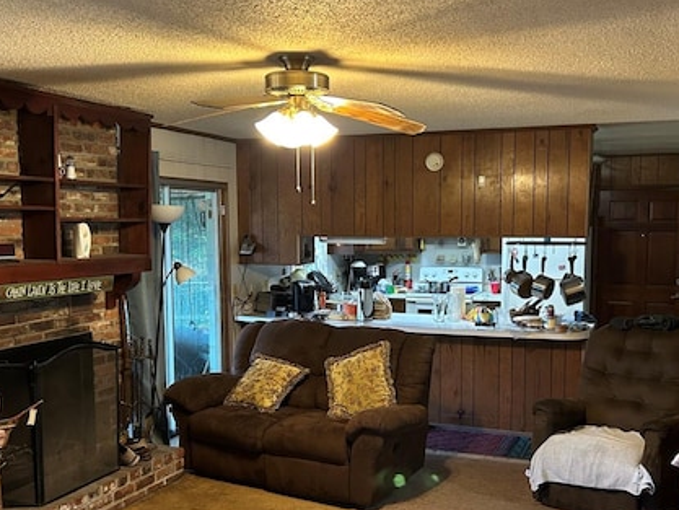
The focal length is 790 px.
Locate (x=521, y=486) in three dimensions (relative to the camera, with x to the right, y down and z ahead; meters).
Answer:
(1.11, 1.40, 4.68)

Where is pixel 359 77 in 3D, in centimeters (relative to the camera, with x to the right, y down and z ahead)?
(10, -86, 388)

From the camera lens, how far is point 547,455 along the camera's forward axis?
4273mm

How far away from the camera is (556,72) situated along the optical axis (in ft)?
12.4

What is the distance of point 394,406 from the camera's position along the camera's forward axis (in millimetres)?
4506

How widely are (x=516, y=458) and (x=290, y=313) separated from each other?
89.1 inches

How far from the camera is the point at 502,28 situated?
9.66 ft

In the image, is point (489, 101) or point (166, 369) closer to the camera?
point (489, 101)

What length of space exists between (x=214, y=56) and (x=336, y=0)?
3.19ft

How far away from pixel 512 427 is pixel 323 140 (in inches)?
129

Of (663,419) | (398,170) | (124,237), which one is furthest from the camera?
(398,170)

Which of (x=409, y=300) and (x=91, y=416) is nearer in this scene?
(x=91, y=416)

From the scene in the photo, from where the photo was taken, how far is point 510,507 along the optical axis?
4326 mm

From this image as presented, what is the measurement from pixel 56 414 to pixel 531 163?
149 inches

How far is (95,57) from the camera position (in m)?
3.46

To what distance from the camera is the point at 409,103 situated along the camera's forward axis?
4.72m

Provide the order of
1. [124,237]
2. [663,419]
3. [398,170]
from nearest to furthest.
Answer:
[663,419] < [124,237] < [398,170]

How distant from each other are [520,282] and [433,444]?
1.44 metres

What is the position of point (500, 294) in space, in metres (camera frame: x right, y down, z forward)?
(1.35, 0.33, 6.57)

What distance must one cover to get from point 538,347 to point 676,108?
1935 mm

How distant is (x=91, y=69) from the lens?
3.70 meters

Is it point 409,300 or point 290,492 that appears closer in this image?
point 290,492

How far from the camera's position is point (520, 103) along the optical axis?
478 centimetres
